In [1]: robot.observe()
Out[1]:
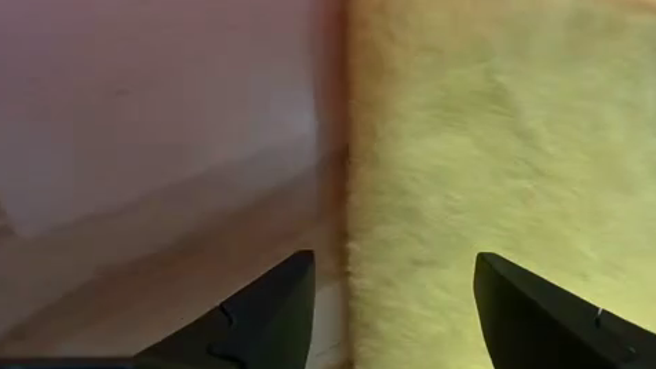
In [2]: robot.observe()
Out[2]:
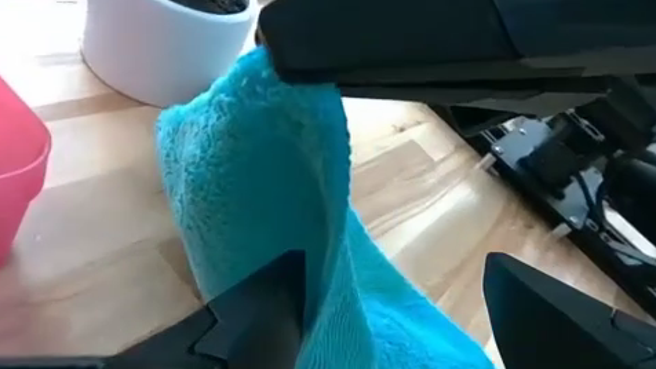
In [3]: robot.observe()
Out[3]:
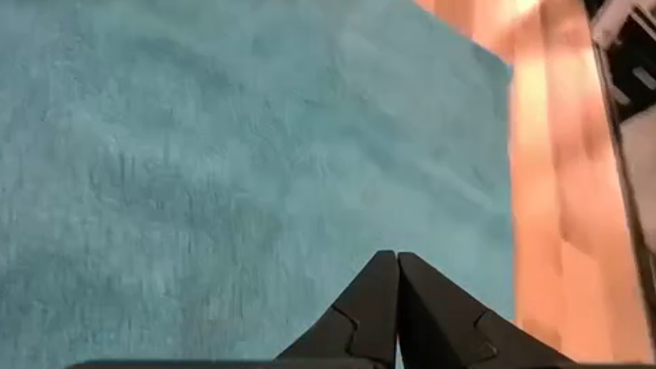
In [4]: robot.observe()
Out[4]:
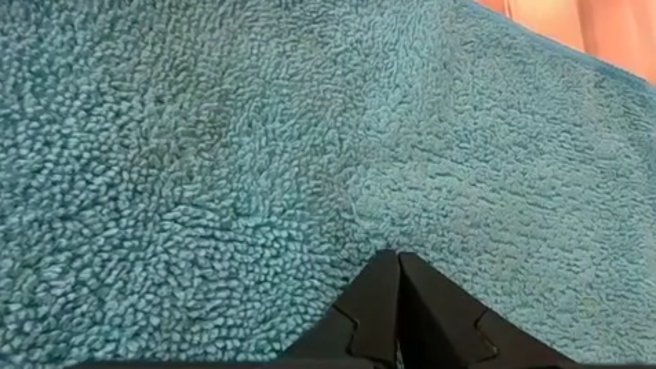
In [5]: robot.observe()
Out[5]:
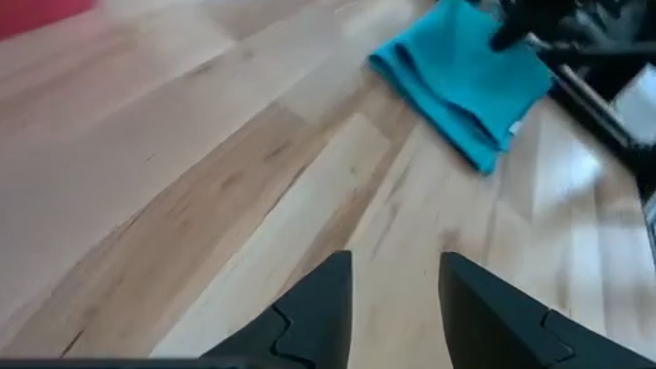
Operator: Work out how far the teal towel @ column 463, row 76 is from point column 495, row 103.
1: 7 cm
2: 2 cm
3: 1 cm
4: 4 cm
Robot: 4
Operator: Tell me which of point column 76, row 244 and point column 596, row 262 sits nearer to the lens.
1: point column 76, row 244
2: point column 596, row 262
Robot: 1
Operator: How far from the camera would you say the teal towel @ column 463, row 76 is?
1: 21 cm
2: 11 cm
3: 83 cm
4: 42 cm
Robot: 4
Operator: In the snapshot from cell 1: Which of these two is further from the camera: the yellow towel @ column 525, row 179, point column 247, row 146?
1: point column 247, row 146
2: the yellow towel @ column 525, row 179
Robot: 2
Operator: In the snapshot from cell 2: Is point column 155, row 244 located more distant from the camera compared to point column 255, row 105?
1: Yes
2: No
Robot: 1
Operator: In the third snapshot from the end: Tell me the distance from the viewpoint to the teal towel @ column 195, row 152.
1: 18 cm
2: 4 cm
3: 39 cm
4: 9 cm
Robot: 1
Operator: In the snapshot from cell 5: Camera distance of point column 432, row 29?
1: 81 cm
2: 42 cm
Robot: 2
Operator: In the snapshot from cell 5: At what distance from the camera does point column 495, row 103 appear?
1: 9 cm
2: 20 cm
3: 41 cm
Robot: 3
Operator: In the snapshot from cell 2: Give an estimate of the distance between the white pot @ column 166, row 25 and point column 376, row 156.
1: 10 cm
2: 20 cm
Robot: 2
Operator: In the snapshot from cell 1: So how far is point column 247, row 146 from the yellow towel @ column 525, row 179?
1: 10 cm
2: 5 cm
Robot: 1
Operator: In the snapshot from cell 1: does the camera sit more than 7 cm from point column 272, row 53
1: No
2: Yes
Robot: 2
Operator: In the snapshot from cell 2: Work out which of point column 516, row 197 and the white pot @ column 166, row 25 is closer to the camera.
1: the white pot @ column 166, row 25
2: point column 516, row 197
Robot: 1
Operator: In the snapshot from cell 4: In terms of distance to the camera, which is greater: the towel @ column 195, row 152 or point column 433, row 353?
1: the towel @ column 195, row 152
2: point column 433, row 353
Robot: 1
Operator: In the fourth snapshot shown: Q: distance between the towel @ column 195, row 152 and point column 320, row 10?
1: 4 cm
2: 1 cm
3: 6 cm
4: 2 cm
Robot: 3
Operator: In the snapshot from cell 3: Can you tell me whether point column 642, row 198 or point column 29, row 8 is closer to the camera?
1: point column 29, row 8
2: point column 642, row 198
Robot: 1
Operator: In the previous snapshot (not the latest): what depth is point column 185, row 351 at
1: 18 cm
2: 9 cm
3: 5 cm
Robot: 2
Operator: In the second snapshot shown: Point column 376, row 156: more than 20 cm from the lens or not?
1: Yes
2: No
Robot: 1
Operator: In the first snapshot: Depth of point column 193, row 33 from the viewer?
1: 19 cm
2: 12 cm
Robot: 2
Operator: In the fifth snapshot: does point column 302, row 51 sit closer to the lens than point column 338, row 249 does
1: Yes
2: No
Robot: 2
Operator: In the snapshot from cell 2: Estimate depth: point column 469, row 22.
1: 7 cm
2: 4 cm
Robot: 1
